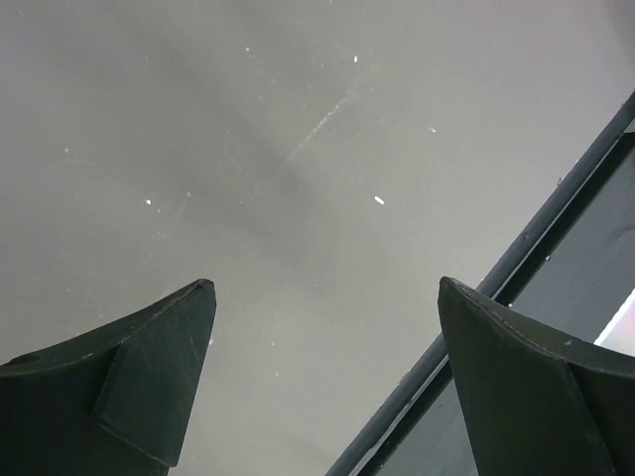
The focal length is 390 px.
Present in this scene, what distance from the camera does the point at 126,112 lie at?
20.0 cm

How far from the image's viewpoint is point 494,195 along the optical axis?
0.300m

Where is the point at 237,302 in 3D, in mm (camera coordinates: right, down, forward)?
(-53, 40, 243)

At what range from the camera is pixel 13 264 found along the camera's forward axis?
7.70 inches

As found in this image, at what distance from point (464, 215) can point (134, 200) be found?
0.742 ft

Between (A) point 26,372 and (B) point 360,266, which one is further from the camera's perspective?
(B) point 360,266

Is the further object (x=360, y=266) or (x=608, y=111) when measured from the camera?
(x=608, y=111)

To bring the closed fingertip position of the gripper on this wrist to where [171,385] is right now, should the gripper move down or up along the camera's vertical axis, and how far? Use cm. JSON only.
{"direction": "down", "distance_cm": 2.2}

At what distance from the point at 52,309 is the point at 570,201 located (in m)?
0.389

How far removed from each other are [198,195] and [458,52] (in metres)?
0.198

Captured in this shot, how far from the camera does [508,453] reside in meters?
0.092

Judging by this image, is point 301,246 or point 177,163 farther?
point 301,246

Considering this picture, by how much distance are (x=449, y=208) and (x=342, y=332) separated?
120 millimetres

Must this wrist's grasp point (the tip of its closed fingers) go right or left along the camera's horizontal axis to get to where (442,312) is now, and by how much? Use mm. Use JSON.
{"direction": "right", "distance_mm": 44}

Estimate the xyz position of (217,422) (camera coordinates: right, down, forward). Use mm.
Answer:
(-69, 122, 255)

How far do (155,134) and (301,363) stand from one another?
6.79 inches

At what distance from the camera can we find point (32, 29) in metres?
0.179

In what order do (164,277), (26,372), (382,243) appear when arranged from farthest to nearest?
(382,243)
(164,277)
(26,372)

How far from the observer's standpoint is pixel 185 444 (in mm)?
250

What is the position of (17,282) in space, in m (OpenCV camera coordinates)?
(-0.157, 0.022, 0.198)

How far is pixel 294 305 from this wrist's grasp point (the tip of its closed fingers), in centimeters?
11.3

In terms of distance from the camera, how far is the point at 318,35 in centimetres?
22.7

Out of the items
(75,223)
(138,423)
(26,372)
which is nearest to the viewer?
(26,372)

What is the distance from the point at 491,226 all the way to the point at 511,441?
0.786 ft

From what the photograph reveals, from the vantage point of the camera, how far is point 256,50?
21.6 centimetres

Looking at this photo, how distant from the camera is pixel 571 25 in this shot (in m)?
0.292

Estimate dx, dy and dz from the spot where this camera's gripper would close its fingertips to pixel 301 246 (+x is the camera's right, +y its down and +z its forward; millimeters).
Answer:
(-15, -14, 101)
